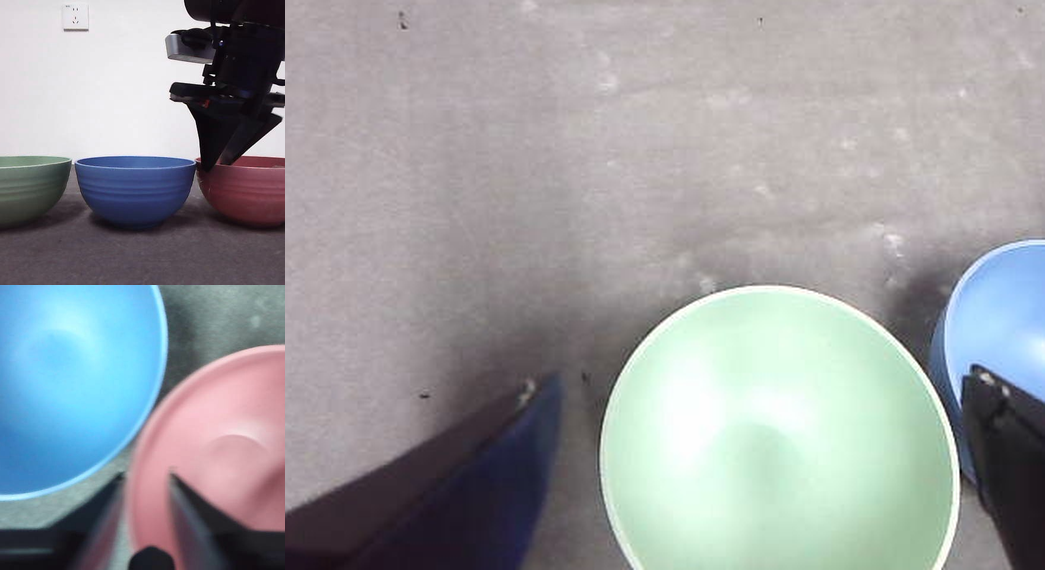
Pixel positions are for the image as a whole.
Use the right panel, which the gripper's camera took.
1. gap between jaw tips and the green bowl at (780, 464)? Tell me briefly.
From the end effector fingertips to the green bowl at (780, 464) it is 254 millimetres.
